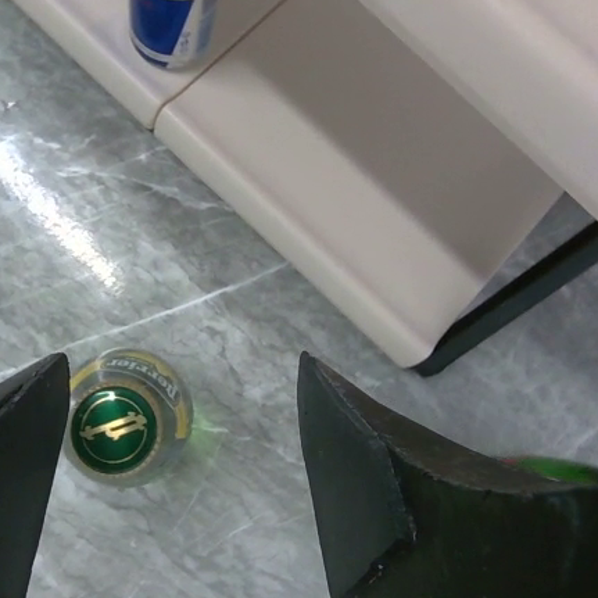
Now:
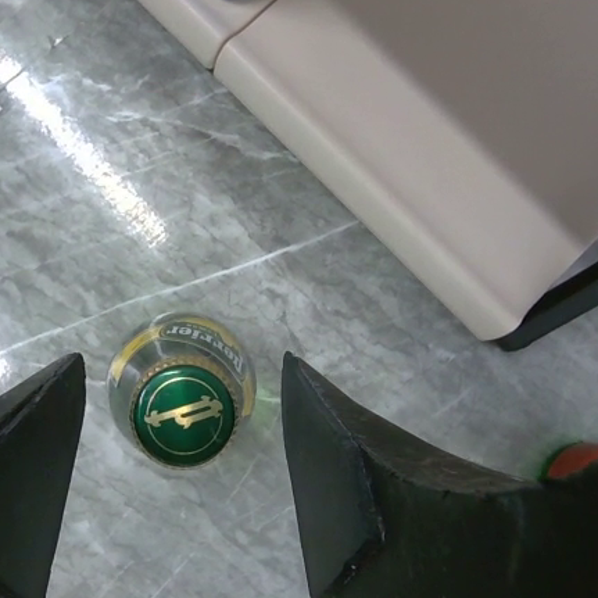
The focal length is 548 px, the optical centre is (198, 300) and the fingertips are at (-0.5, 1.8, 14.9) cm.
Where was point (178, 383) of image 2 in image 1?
[108, 402]
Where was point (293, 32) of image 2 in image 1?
[223, 98]
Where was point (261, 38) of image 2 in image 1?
[195, 102]
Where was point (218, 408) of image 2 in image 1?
[142, 422]
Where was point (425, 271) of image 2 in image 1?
[347, 305]
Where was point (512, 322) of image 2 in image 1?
[426, 349]
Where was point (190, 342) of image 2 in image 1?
[128, 372]
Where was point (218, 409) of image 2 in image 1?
[142, 423]
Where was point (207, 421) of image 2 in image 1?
[133, 432]
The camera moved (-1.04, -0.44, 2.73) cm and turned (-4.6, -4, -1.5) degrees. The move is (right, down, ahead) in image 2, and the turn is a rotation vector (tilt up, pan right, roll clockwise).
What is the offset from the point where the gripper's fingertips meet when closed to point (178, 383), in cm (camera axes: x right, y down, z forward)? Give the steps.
Same point in image 1: (108, 402)
Lens distortion: small
Corrected for the turn = (108, 402) rotated by (4.6, 4, 1.5) degrees = (146, 354)
Disparity in x = 146 − 178 = -32 px
Pixels from centre = 146 − 198 = -52 px
Depth = (focal length × move right − pixels from centre × move ahead) ÷ disparity = (548 × (-1.04) − (-52) × 2.73) ÷ (-32) = (-569.92 − (-141.96)) ÷ (-32) = -427.96 ÷ (-32) = 13.4 cm
Right of the camera = (x − centre x) × depth ÷ focal length = (178 − 198) × 13.4 ÷ 548 = -0.5 cm
Down from the camera = (y − centre y) × depth ÷ focal length = (383 − 300) × 13.4 ÷ 548 = 2.0 cm
Offset = (right, down, depth) − fingertips = (-0.5, 2.0, 13.4) − (-0.5, 1.8, 14.9) = (0.0, 0.2, -1.5) cm
If I closed now, would that point be between the fingertips? maybe
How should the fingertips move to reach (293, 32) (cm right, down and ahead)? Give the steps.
Same point in image 1: (223, 98)
Lens distortion: small
Corrected for the turn = (223, 98) rotated by (4.6, 4, 1.5) degrees = (269, 46)
Disparity in x = 269 − 293 = -24 px
Pixels from centre = 269 − 198 = 71 px
Depth = (focal length × move right − pixels from centre × move ahead) ÷ disparity = (548 × (-1.04) − 71 × 2.73) ÷ (-24) = (-569.92 − 193.83) ÷ (-24) = -763.75 ÷ (-24) = 31.8 cm
Right of the camera = (x − centre x) × depth ÷ focal length = (293 − 198) × 31.8 ÷ 548 = 5.5 cm
Down from the camera = (y − centre y) × depth ÷ focal length = (32 − 300) × 31.8 ÷ 548 = -15.6 cm
Offset = (right, down, depth) − fingertips = (5.5, -15.6, 31.8) − (-0.5, 1.8, 14.9) = (6.0, -17.4, 16.9) cm
If I closed now, would that point be between the fingertips? no
